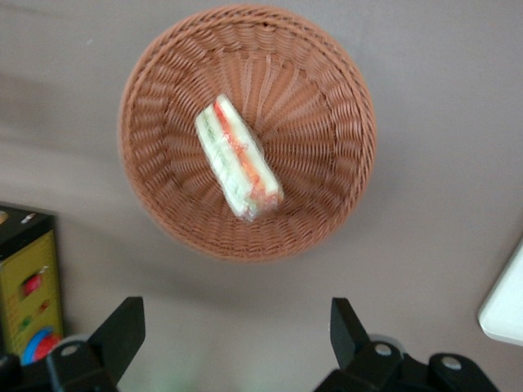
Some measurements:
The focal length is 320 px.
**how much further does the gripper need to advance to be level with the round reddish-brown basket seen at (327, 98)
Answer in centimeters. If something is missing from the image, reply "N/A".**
23.8 centimetres

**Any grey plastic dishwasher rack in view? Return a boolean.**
false

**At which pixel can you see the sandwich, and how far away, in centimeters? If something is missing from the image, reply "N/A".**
(239, 159), 32.1 centimetres

